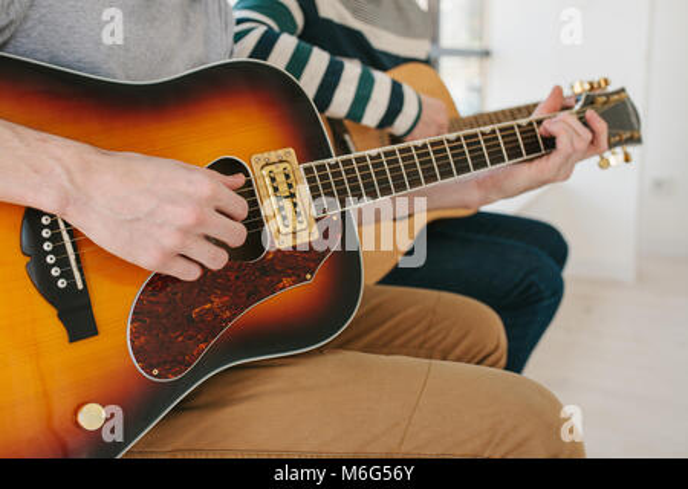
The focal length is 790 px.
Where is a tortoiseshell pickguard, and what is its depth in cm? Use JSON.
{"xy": [207, 307], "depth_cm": 75.8}
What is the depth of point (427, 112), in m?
1.168
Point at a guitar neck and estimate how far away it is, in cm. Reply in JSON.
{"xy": [421, 164], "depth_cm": 87.6}
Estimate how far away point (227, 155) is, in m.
0.780
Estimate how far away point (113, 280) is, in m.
0.723
